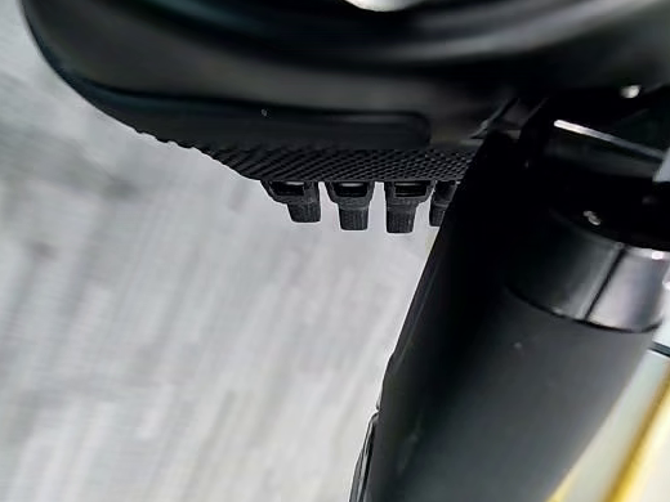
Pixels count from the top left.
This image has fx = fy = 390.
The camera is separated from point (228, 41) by 4.8 cm.
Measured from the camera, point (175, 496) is 100.4 cm away.
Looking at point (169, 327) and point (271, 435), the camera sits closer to point (169, 327).
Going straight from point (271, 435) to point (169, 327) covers 59.7 cm.
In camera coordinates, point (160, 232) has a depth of 73.6 cm.
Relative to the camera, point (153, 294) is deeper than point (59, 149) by 18.4 cm.
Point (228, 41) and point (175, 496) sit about 120.2 cm from each other.
